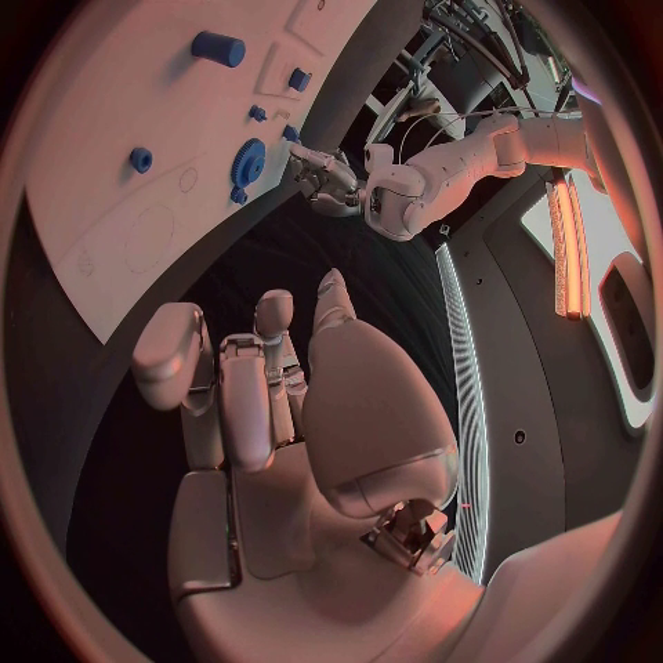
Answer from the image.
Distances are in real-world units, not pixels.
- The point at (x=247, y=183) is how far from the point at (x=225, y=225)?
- It comes to 9.4 cm.
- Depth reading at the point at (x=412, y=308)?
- About 145.2 cm.
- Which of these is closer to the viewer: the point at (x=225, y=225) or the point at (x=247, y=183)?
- That would be the point at (x=247, y=183).
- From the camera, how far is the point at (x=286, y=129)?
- Approximately 22.8 cm.
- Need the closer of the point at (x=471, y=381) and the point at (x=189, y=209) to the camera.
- Closer: the point at (x=189, y=209)
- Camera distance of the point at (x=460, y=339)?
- I'd estimate 157.0 cm.
